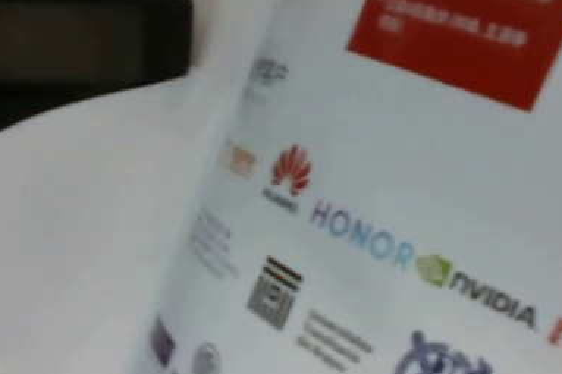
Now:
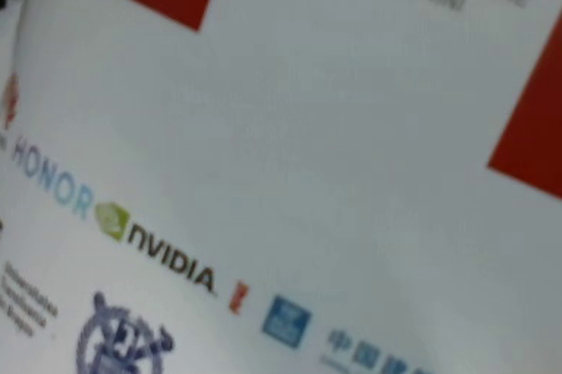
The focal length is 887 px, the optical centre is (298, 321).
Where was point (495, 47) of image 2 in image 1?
out of view
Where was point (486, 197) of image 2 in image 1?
out of view
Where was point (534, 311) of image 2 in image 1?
out of view
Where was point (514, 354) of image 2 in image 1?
out of view
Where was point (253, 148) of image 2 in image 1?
out of view
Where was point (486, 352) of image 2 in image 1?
out of view
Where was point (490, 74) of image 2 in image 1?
out of view
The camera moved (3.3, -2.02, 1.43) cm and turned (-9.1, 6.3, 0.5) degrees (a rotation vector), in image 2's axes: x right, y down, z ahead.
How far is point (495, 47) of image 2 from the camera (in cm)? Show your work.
Same point in image 1: out of view, so can't triangulate
Estimated depth ≈ 11.2 cm
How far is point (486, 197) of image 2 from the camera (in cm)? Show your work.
Same point in image 1: out of view, so can't triangulate
Estimated depth ≈ 11.5 cm
